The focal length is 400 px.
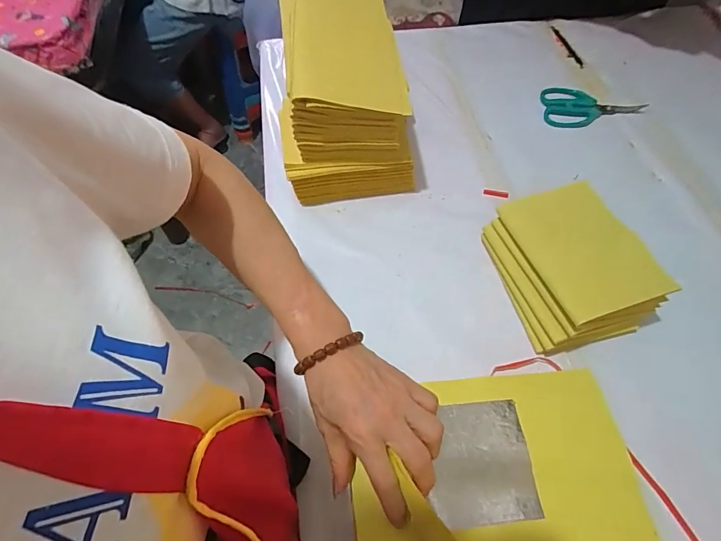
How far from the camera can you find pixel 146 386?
6.18 inches

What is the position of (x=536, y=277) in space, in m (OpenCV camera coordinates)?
(0.192, 0.008, 0.435)

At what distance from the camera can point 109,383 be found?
0.483 feet

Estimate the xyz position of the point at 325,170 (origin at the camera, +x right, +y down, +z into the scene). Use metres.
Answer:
(-0.043, -0.123, 0.489)

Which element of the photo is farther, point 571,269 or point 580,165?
point 580,165

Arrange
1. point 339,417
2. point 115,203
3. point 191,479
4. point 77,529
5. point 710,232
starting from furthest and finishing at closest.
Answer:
point 710,232 → point 339,417 → point 115,203 → point 191,479 → point 77,529

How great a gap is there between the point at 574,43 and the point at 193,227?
75.3 cm

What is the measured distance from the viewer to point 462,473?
1.037 ft

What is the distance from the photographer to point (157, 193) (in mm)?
243

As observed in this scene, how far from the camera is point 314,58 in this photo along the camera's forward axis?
2.027 ft

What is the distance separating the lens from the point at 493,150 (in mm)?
581

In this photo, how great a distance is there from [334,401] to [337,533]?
0.154m

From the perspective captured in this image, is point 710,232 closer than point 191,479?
No

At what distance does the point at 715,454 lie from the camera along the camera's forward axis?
73.6 cm

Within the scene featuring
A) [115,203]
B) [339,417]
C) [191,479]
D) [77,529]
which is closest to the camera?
[77,529]

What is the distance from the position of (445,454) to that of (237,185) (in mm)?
284

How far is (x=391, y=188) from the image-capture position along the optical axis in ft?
1.750

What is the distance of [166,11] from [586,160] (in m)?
1.395

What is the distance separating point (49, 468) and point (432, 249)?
0.440 metres

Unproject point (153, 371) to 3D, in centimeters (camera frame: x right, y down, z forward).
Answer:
(-8.4, 4.1, 16.2)

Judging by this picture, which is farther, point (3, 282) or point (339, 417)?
point (339, 417)

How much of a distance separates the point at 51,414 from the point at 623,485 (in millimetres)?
364

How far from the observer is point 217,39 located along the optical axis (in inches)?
59.21
